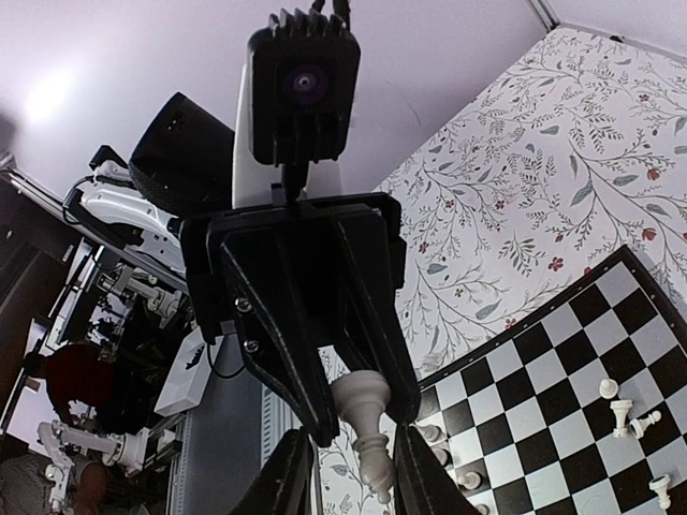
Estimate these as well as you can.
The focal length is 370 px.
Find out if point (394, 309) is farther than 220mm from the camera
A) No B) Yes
A
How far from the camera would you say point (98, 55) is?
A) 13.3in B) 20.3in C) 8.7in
B
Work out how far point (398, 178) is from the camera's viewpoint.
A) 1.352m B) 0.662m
B
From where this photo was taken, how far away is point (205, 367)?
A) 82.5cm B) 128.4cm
A
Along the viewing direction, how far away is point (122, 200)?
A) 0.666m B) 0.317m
B
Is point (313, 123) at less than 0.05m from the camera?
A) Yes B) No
B
